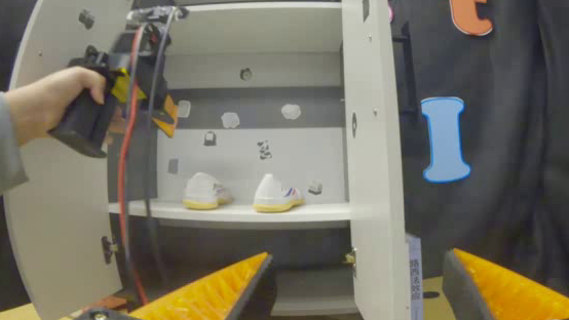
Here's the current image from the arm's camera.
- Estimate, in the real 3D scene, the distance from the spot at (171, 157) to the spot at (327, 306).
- 59.0 cm
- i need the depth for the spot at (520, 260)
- 96.5 cm
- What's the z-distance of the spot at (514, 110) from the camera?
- 91.3 cm
